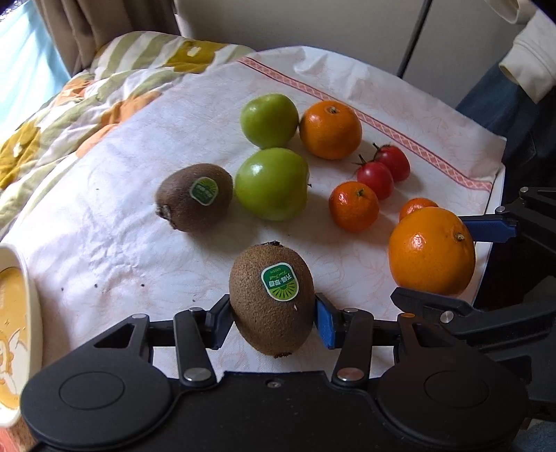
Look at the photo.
**After an up-down flip of the picture, where would the brown kiwi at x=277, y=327 sit relative to the orange at x=431, y=248: right or left?**
Left

**As the camera sees it, on which side, left or right, is the orange at x=431, y=248 free to be touched without a sideways swipe also catching the brown kiwi?**
Right

